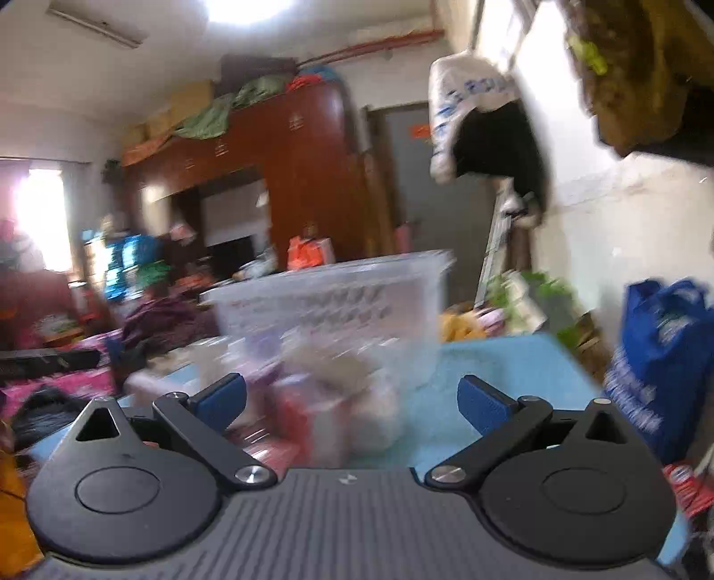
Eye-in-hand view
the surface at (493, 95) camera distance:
47.0 inches
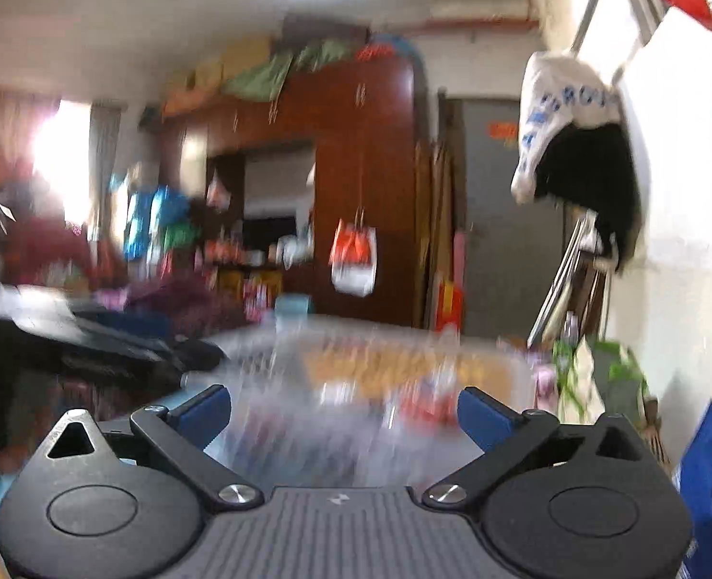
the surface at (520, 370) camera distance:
11.5 inches
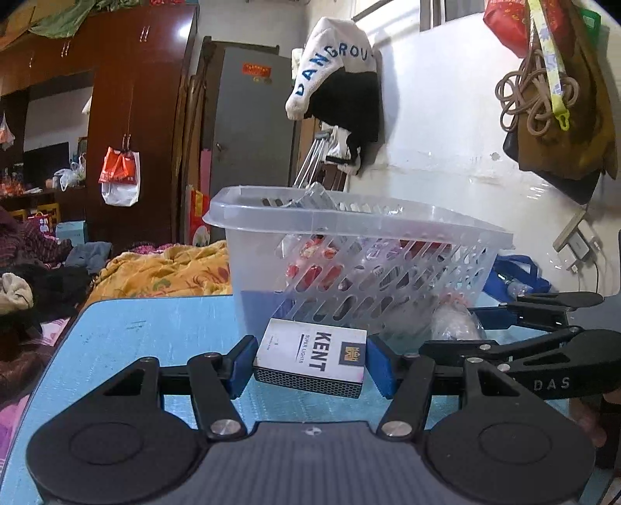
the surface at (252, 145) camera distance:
96.6 inches
